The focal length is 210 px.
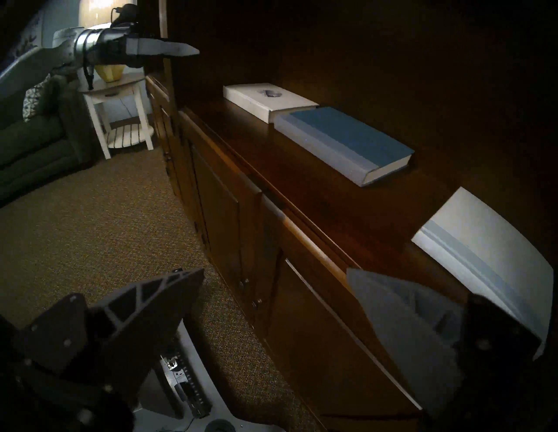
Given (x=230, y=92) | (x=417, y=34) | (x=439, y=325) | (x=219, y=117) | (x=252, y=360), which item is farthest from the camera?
(x=252, y=360)

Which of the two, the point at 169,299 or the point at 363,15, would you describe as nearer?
the point at 169,299

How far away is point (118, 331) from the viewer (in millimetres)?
53

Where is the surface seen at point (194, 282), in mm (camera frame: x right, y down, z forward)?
(-39, 33, 100)

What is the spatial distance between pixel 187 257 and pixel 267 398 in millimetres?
731

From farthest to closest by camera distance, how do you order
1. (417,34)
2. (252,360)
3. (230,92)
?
(252,360) > (230,92) > (417,34)

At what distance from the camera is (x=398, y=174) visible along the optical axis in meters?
0.362

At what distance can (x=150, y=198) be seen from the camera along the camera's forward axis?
1.362 metres

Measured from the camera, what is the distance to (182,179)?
844 mm

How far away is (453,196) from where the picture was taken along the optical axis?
30.4cm

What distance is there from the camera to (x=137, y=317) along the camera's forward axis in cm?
6.1

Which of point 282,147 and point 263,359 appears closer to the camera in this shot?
point 282,147

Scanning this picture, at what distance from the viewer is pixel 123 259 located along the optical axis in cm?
102.7

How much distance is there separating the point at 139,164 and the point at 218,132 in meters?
1.577

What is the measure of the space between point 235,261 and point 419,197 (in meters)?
0.463

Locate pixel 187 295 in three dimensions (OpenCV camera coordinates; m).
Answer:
(-0.040, 0.037, 0.093)

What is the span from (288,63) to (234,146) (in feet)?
1.186

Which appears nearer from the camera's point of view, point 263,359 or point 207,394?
point 207,394

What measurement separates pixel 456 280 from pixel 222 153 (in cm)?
40.0

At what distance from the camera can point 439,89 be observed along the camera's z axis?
298 millimetres

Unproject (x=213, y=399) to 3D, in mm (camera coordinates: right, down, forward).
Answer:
(-202, 602, 595)

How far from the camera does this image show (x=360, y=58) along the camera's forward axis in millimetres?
391

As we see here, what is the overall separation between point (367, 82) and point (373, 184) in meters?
0.237
